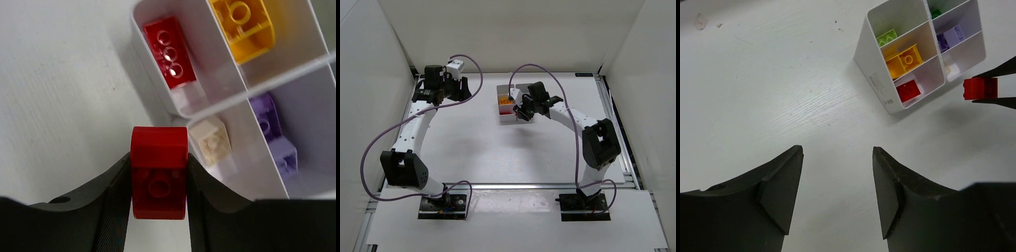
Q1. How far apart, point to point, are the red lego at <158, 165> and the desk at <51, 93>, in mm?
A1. About 161 mm.

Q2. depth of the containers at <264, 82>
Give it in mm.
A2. About 162 mm.

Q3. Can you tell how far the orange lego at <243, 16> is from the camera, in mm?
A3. About 159 mm.

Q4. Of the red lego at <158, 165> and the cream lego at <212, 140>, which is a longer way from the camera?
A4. The cream lego.

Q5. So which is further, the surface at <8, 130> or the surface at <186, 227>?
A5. The surface at <186, 227>.

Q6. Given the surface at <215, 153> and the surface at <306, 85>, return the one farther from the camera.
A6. The surface at <215, 153>.

